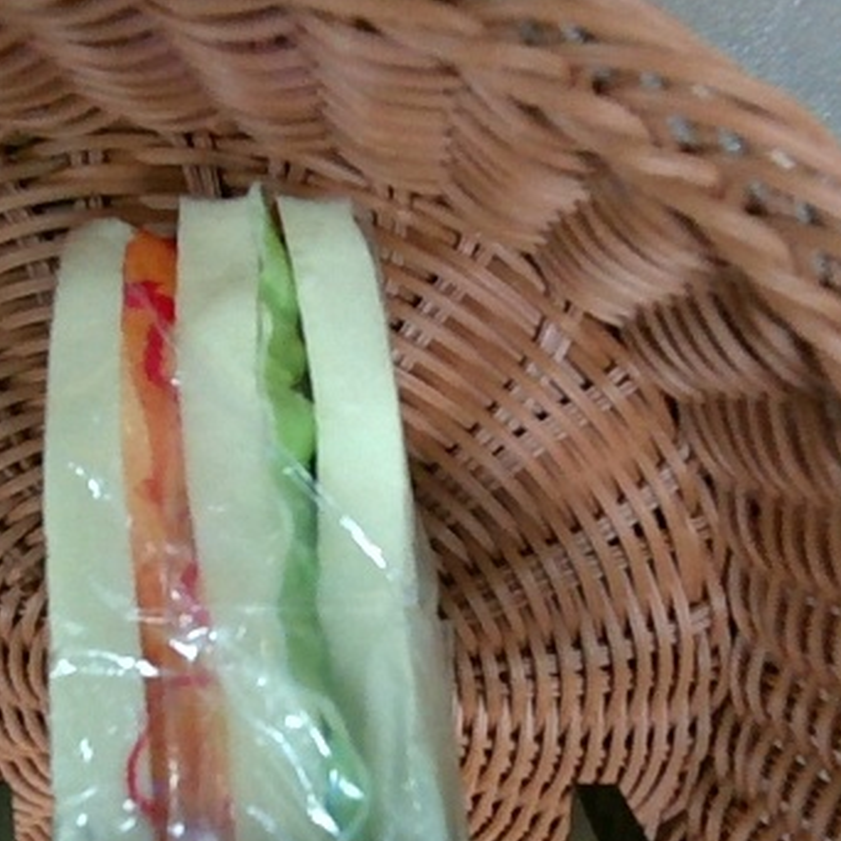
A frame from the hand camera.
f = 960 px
Q: How should I move — left/right, up/down — so the gripper aims at the sandwich at x=244, y=677 (millimeters)?
A: Left by 4 millimeters, up by 36 millimeters
